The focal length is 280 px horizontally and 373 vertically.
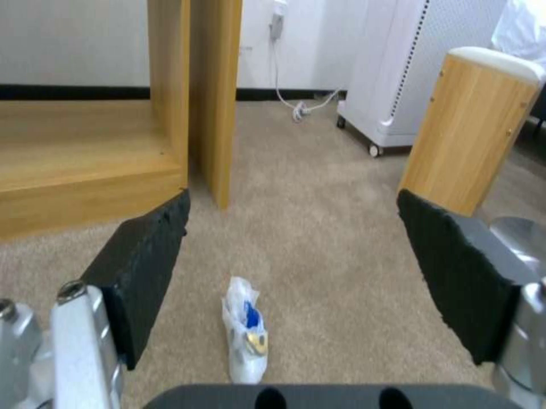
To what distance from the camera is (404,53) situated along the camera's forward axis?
3.355 ft

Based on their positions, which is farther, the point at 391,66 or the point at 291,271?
the point at 391,66

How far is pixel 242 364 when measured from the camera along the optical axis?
48.2 cm

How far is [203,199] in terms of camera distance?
82.1 centimetres

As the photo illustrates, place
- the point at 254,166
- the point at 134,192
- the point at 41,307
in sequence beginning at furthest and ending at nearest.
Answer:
the point at 254,166
the point at 134,192
the point at 41,307

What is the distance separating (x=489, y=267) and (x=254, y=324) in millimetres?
467

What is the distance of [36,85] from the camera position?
1.019m

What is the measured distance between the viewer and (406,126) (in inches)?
47.41

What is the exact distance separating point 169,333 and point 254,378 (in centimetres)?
17.8

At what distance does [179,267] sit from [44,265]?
0.869 feet

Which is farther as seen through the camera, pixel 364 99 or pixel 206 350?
pixel 364 99

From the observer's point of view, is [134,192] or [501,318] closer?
[501,318]

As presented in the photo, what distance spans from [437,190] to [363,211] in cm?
23.8

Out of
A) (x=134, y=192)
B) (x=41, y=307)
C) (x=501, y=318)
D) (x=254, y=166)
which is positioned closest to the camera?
(x=501, y=318)

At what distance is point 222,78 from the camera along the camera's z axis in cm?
65.1

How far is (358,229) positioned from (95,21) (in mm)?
1110

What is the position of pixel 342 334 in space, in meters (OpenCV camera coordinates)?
(0.159, 0.226, 0.634)

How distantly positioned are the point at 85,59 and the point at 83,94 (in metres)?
0.104

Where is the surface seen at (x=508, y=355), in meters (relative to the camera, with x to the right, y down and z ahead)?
(0.065, 0.031, 0.075)

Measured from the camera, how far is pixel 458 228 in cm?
9.2

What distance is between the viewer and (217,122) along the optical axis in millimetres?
710

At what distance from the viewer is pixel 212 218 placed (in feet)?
2.537

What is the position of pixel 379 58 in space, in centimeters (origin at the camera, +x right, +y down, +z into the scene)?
(43.3, -44.9, 112.4)
